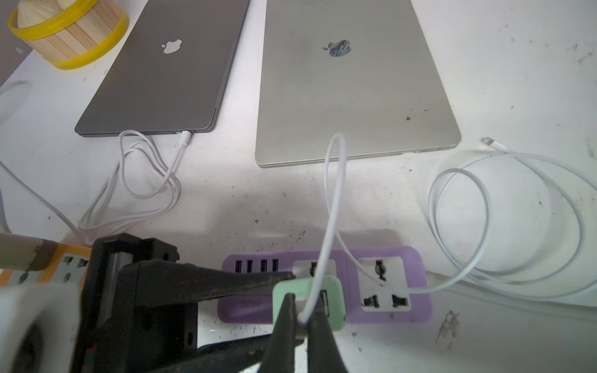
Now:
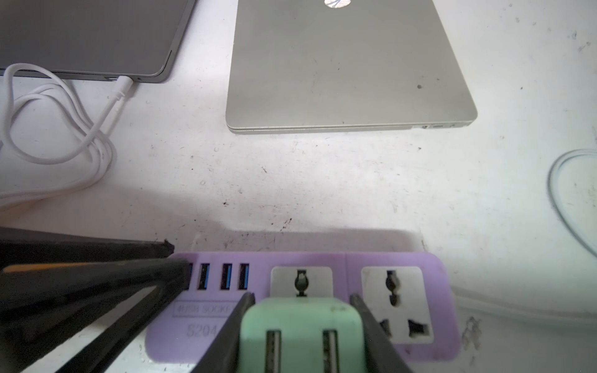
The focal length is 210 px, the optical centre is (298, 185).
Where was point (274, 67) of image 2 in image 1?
[289, 113]
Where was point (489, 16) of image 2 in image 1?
[483, 40]
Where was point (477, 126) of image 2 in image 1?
[463, 147]
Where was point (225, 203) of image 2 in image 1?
[256, 221]
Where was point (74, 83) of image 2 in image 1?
[153, 137]
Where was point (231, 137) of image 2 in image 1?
[259, 170]
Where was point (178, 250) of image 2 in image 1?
[228, 253]
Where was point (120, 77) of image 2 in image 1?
[183, 132]
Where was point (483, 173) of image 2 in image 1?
[468, 189]
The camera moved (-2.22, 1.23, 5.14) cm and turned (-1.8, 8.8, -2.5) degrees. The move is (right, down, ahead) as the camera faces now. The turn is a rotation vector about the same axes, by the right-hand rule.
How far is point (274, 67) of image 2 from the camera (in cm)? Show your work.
Same point in image 1: (289, 113)
Lens distortion: small, but non-square pixels can throw off triangulation
Depth ≈ 19.5 cm
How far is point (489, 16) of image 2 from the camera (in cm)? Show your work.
Same point in image 1: (483, 40)
Lens distortion: small, but non-square pixels can throw off triangulation
Depth ≈ 24.4 cm
